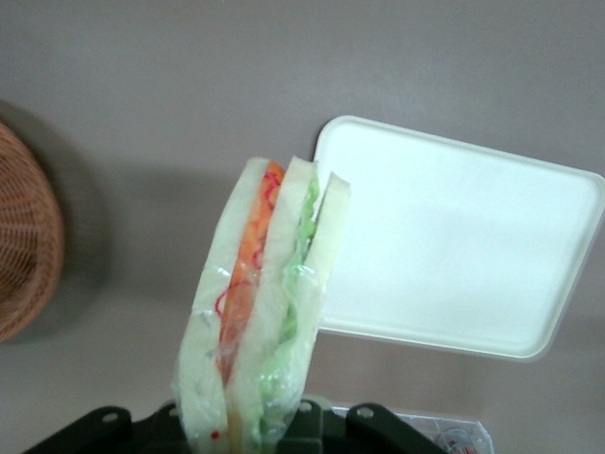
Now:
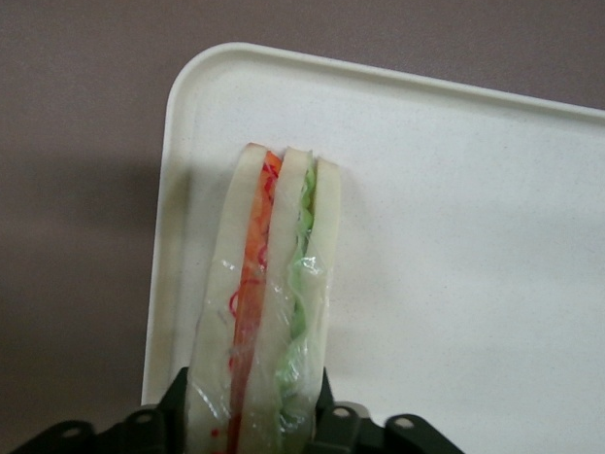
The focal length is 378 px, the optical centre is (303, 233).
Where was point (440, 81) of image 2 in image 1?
[430, 136]
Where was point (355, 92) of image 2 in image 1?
[394, 139]
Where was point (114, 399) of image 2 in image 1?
hidden
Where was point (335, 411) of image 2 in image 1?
on the gripper
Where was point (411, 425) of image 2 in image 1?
on the gripper
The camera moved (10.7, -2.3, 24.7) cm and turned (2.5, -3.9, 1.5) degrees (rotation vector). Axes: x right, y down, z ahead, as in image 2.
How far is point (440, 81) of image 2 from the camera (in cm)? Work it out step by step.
Match in image 1: (430, 136)
Lens distortion: small
With the camera's turn undone = (430, 136) rotated by (-2.5, 3.9, -1.5) degrees = (455, 148)
Disparity in y = 148 − 81 = 67 px
Pixels from centre = 148 − 233 = -85 px
Depth = (focal length × move down − pixels from centre × move ahead) ÷ disparity = (378 × (-2.3) − (-85) × 24.7) ÷ 67 = (-869.4 − (-2099.5)) ÷ 67 = 1230.1 ÷ 67 = 18.4 cm
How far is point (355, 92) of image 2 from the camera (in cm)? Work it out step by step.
Match in image 1: (394, 139)
Lens distortion: small
With the camera's turn undone = (394, 139) rotated by (-2.5, 3.9, -1.5) degrees = (418, 152)
Disparity in x = 418 − 355 = 63 px
Pixels from centre = 418 − 303 = 115 px
Depth = (focal length × move right − pixels from centre × move ahead) ÷ disparity = (378 × 10.7 − 115 × 24.7) ÷ 63 = (4044.6 − 2840.5) ÷ 63 = 1204.1 ÷ 63 = 19.1 cm
